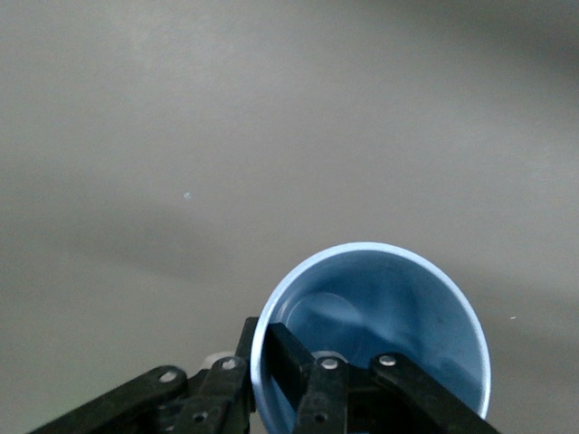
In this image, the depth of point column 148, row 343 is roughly 18.7 inches.
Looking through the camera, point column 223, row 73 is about 15.9 inches away.
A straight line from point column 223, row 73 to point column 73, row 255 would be 11.8 inches long.
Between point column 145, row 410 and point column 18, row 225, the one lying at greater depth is point column 18, row 225.
